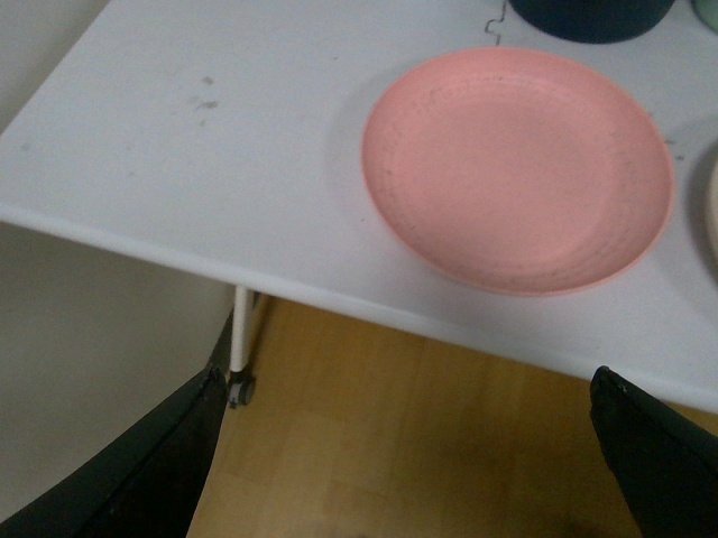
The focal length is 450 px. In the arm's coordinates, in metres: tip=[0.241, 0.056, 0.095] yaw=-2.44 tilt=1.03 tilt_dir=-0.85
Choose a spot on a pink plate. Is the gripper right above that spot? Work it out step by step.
Pink plate: pixel (516, 168)
Going straight down, the gripper lands at: (370, 503)
Error right in the image ≈ 0.113 m
Error up in the image ≈ 0.219 m
Image right, in the arm's axes = (cos(yaw), sin(yaw)) = (cos(-2.44), sin(-2.44)) = (-0.764, -0.645)
Image up, in the arm's axes = (-sin(yaw), cos(yaw)) = (0.645, -0.764)
Move = error right × image right + error up × image up = 0.113 × (-0.764, -0.645) + 0.219 × (0.645, -0.764) = (0.055, -0.240) m
Goal = tip + move = (0.241, 0.056) + (0.055, -0.240) = (0.296, -0.184) m
Length of the move = √(0.055² + (-0.240)²) = 0.246 m
Lined up (within 0.02 m)? 0.246 ≥ 0.02, so no
